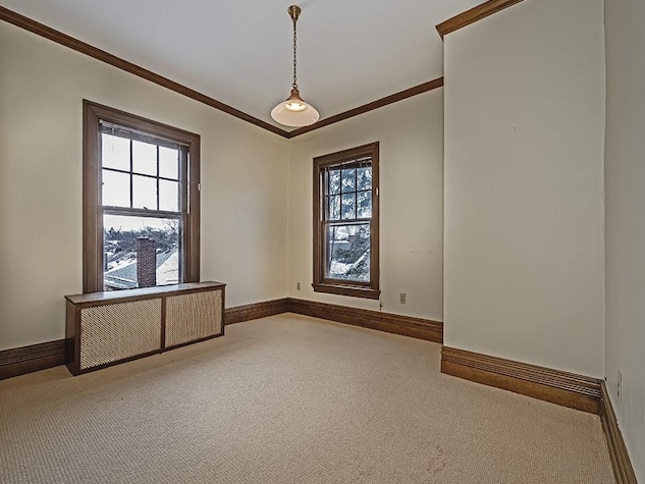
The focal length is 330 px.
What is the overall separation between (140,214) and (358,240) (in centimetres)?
257

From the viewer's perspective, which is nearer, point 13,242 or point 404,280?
point 13,242

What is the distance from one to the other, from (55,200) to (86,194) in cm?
24

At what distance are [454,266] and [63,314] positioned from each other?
3.34 metres

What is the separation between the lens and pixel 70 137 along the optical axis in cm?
295

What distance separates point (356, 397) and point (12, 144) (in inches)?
128

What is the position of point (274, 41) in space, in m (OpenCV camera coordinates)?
(-0.42, -1.77, 2.94)

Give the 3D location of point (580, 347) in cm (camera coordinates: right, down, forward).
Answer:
(165, 68, 213)

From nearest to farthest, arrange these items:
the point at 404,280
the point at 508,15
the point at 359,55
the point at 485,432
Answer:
the point at 485,432 < the point at 508,15 < the point at 359,55 < the point at 404,280

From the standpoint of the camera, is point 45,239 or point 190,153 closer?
point 45,239

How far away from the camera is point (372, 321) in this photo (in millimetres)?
4122

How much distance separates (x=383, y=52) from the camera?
312 centimetres

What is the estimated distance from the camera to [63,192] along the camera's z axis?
9.53 feet

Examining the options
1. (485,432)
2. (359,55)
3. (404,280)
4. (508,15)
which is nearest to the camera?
(485,432)

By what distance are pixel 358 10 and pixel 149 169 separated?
2.59 meters

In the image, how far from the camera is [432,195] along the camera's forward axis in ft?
12.1

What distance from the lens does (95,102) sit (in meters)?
3.10

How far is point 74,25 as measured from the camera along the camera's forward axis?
2.74 metres

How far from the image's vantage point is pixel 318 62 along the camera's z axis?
10.8 feet

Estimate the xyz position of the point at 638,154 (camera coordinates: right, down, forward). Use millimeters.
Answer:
(1201, -333, 1266)

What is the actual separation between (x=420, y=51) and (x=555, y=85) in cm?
131

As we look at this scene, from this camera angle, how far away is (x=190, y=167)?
3900 millimetres
